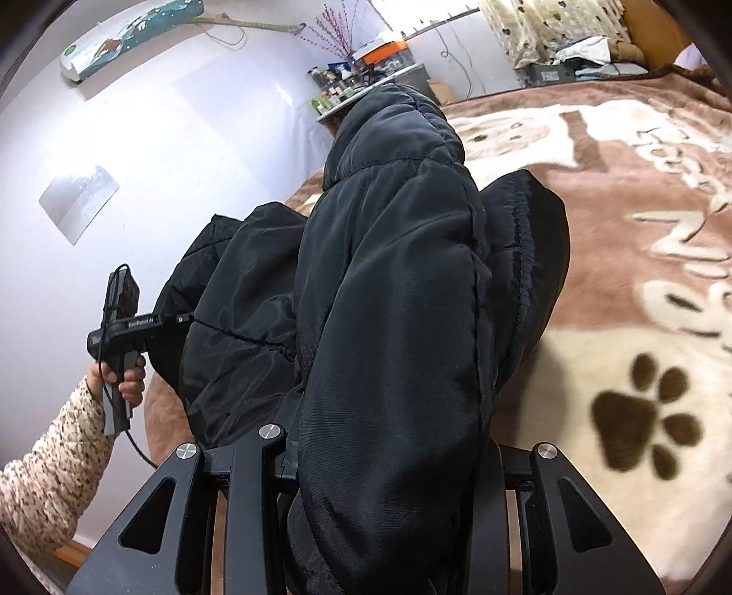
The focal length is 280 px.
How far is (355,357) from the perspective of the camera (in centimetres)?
7.1

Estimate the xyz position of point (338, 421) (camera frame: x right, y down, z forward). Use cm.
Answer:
(-0.6, 2.9, 6.8)

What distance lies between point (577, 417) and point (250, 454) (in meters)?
0.164

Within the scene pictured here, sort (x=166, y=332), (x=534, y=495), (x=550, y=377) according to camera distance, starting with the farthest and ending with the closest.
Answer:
1. (x=166, y=332)
2. (x=550, y=377)
3. (x=534, y=495)

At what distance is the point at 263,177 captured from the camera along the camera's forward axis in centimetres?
152.7

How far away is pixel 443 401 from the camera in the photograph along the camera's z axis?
61 millimetres

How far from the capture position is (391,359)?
0.220 feet

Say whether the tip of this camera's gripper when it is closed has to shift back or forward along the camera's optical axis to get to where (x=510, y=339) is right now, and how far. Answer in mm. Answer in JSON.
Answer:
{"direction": "back", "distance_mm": 35}

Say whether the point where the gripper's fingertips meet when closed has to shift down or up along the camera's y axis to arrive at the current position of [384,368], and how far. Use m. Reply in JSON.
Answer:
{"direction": "up", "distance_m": 0.022}

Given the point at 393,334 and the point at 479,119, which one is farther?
the point at 479,119

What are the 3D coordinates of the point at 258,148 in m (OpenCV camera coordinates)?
(-0.646, -0.989, 1.466)

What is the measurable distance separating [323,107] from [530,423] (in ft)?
7.017

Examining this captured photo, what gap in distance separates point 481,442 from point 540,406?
0.111 metres

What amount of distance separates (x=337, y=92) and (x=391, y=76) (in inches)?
22.39

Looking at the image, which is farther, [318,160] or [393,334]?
[318,160]

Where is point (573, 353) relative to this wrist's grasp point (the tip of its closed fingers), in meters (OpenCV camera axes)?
(0.135, -0.007, 0.015)

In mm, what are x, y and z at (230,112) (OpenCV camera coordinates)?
(-810, -1194, 1287)

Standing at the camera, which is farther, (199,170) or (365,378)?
(199,170)

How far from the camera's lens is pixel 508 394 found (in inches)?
6.06

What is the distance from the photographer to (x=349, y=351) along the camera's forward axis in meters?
0.073

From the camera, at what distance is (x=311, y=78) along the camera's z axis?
1.583 metres

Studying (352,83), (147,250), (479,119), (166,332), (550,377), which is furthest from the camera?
(352,83)

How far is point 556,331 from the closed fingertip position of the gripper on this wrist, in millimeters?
137

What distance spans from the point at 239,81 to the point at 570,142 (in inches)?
74.99

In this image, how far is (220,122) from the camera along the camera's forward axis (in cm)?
126.4

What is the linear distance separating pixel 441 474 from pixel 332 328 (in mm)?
48

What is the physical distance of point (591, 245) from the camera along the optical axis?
188 millimetres
